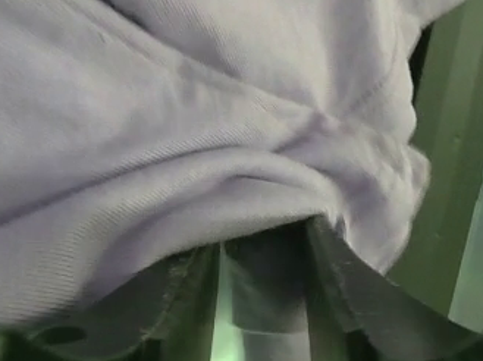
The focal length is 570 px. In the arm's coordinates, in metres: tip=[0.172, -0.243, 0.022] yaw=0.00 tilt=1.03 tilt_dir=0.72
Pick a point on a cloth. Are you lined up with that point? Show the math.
Cloth: at (103, 41)
Where the gripper would land, going straight down: (256, 224)
Offset right in the image ~ -0.037 m
Offset up in the image ~ 0.049 m
Image right, in the arm's axes = (cos(yaw), sin(yaw)) = (cos(0.00), sin(0.00)) = (1.000, 0.000)
Image up, in the arm's axes = (-sin(yaw), cos(yaw)) = (0.000, 1.000)
Move = offset right * image right + offset up * image up = -0.037 * (1.000, 0.000) + 0.049 * (0.000, 1.000) = (-0.037, 0.049) m
Goal = tip + move = (0.172, -0.243) + (-0.037, 0.049) = (0.135, -0.194) m
Length of the move = sqrt((-0.037)**2 + 0.049**2) = 0.061 m
Lined up (within 0.02 m)? 0.061 >= 0.02, so no
